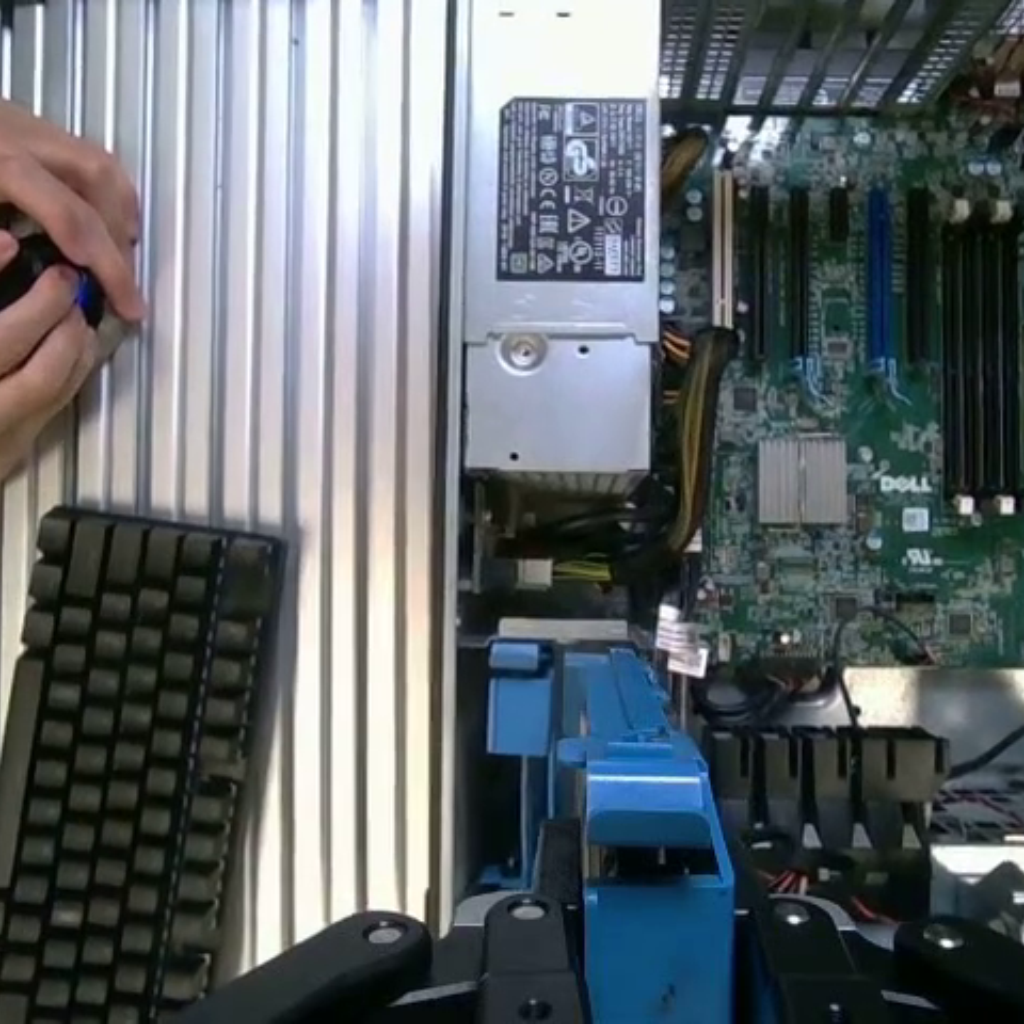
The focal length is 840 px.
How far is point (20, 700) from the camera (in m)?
0.407
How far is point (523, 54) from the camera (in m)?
0.282
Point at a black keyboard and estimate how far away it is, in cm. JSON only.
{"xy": [107, 771], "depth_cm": 40.8}
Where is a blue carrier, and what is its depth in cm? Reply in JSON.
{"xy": [638, 820], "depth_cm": 12.4}
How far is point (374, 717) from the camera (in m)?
0.442
